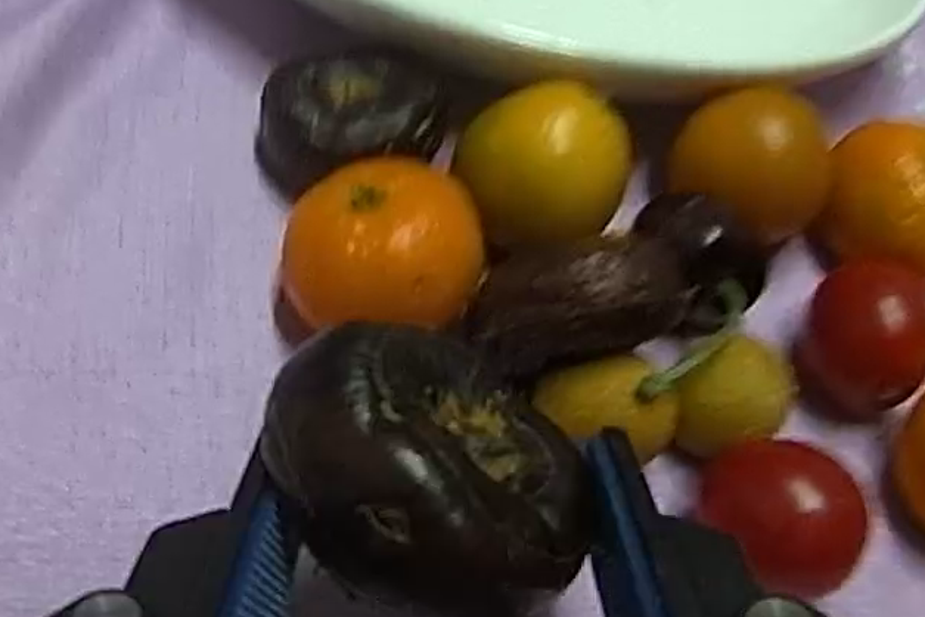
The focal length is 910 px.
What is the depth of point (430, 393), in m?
0.10
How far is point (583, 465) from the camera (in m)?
0.11
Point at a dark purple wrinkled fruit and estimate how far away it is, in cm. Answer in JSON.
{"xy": [427, 499], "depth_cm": 9.5}
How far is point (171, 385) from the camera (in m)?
0.16
